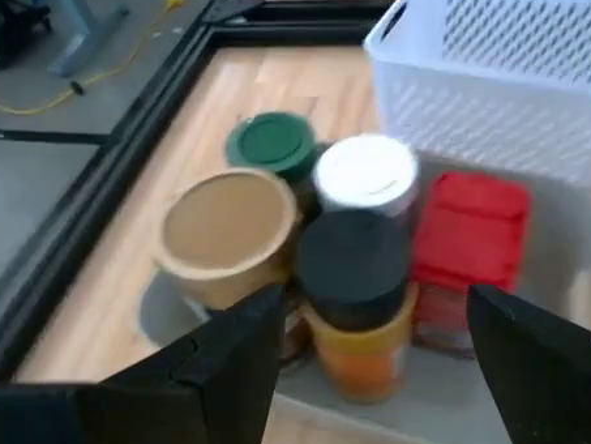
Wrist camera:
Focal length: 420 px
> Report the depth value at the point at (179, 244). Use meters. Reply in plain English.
The point at (179, 244) appears at a camera distance of 0.170 meters.
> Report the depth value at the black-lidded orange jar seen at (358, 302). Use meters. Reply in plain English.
The black-lidded orange jar seen at (358, 302) appears at a camera distance of 0.145 meters.
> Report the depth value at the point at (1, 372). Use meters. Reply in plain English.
The point at (1, 372) appears at a camera distance of 0.272 meters.
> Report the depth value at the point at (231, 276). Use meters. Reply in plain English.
The point at (231, 276) appears at a camera distance of 0.159 meters.
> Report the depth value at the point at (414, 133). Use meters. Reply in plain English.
The point at (414, 133) appears at a camera distance of 0.329 meters.
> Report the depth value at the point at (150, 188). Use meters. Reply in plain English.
The point at (150, 188) appears at a camera distance of 0.369 meters.
